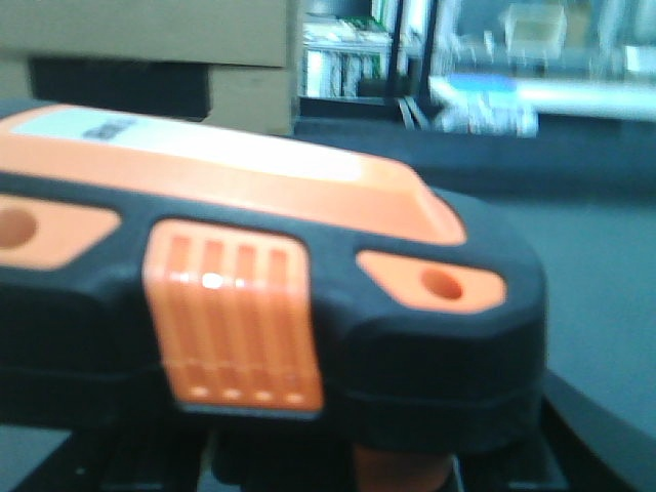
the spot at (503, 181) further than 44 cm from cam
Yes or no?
yes
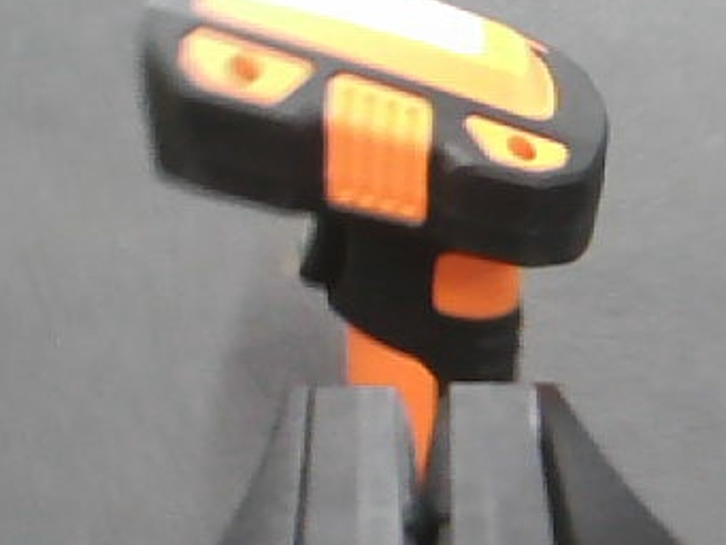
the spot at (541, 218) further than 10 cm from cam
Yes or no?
yes
